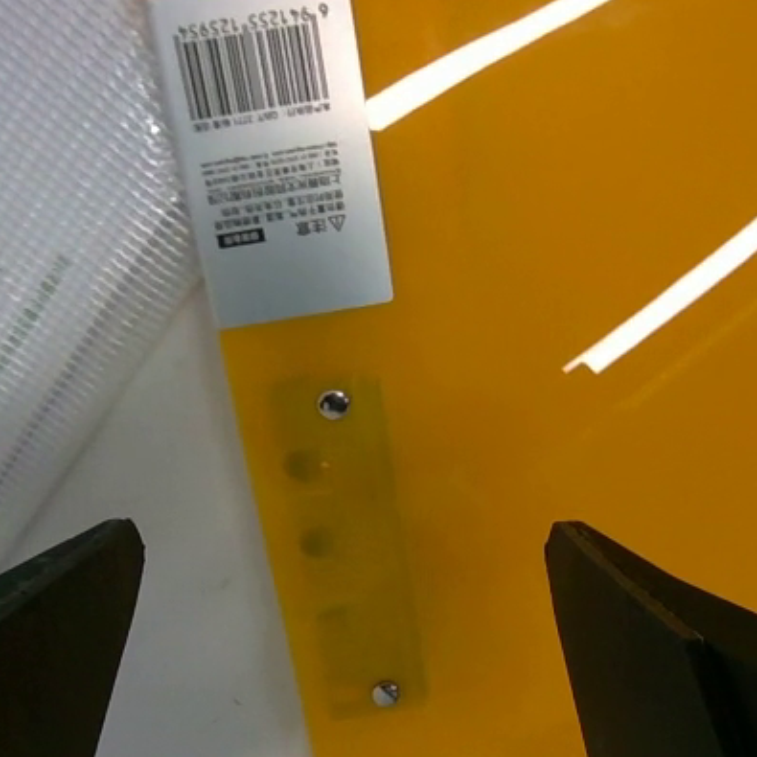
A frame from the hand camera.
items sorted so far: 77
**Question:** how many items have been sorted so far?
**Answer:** 77 items have been sorted so far.

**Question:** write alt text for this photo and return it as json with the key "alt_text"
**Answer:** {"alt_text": "a shiny orange sheet-like item with a barcode label and two metal rivets, seen between two dark gripper fingers"}

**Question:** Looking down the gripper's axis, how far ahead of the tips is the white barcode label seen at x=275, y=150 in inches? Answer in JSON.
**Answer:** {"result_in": 2.8}

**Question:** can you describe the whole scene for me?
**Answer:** a glossy orange plastic item lies on a white surface, with a silvery-white barcode label near the top and two metal rivets below it. some clear textured plastic sits on the left, and dark gripper fingers poke in from both sides.

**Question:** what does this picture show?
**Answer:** it shows a close view of a shiny orange plastic item with a barcode label and metal rivets, next to some clear textured plastic on a white surface.

